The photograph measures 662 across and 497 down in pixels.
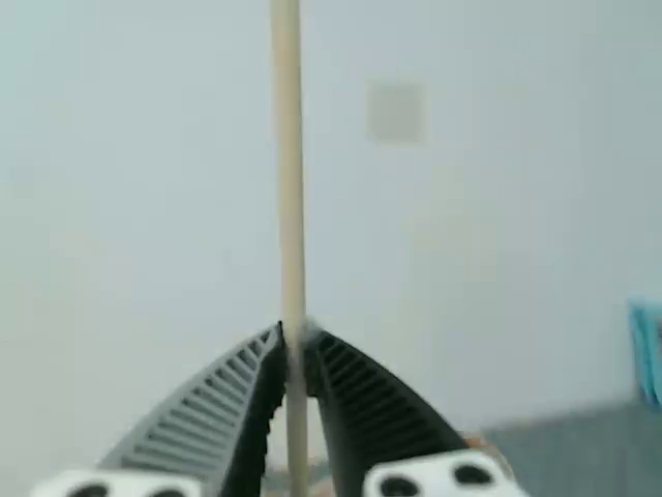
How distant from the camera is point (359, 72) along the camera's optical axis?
43.9 centimetres

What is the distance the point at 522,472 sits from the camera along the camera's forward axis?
18.35 inches

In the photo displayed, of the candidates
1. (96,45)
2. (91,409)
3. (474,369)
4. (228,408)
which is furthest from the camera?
(474,369)

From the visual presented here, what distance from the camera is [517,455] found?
490 millimetres

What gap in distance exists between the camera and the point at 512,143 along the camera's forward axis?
0.50 meters

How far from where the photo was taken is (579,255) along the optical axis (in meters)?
0.56

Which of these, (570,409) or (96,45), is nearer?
(96,45)

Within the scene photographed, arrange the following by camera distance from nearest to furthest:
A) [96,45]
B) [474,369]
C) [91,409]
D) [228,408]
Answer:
[228,408] < [96,45] < [91,409] < [474,369]

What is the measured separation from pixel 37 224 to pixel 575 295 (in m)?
0.58

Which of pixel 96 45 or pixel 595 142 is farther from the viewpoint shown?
pixel 595 142

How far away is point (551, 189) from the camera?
1.724 ft

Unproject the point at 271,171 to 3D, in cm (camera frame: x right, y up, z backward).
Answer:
(-5.4, 7.7, -44.3)

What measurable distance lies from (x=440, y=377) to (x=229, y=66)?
1.320ft

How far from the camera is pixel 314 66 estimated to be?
1.404ft

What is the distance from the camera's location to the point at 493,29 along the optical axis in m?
0.46

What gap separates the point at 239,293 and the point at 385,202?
17.5 centimetres

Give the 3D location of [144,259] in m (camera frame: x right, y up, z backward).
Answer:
(-0.173, -0.006, -0.439)

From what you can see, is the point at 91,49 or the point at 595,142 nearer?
the point at 91,49

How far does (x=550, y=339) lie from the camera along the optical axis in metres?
0.58

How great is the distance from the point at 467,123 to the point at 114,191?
347 millimetres

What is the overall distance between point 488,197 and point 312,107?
0.22m

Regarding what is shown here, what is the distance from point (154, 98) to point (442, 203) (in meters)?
0.30

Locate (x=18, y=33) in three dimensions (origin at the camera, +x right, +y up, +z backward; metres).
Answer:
(-0.244, 0.172, -0.365)
